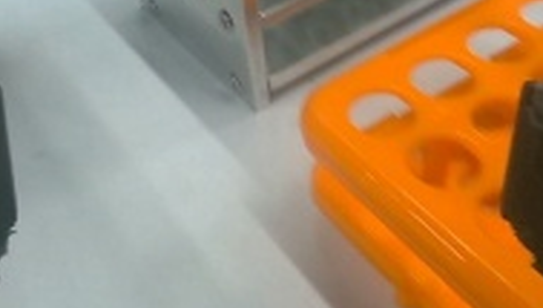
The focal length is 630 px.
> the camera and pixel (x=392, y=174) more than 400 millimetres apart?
no
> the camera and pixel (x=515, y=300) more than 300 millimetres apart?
no
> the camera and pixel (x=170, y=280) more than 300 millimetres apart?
no
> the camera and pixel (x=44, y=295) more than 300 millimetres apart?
no
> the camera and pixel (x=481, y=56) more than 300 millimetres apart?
no
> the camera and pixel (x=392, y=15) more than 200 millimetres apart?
yes
